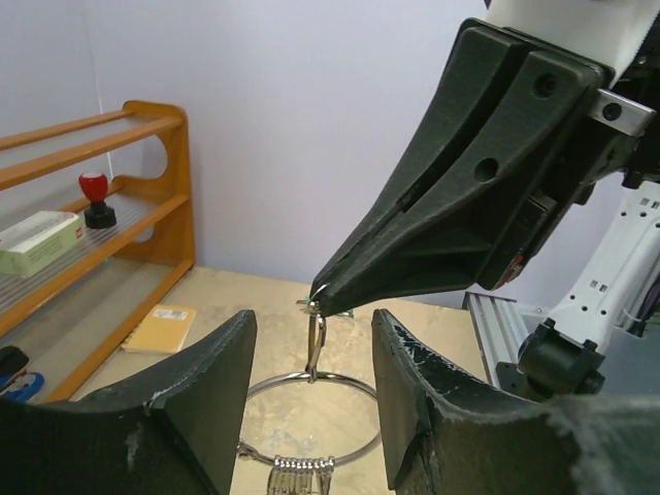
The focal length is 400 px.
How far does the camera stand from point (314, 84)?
666mm

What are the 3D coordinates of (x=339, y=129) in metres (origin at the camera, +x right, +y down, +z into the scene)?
(0.008, -0.210, 0.693)

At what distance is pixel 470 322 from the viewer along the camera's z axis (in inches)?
28.77

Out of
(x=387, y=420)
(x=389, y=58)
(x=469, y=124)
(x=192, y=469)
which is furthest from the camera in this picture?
(x=389, y=58)

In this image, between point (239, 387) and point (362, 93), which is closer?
point (239, 387)

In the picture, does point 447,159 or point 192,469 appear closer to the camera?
point 192,469

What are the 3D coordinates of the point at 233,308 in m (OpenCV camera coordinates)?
(-0.176, 0.100, 0.695)

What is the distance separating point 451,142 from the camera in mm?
155

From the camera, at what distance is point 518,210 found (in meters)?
0.165

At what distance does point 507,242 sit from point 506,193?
0.024 metres

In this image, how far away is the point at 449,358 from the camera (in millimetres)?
638

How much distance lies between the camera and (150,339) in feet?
1.945

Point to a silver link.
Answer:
(315, 345)

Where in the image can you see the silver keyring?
(309, 418)

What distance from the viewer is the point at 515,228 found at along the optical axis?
171mm

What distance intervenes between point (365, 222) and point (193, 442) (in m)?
0.104

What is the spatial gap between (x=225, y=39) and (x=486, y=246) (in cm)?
64.2

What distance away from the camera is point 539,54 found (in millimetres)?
135

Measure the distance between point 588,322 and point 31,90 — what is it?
32.13 inches
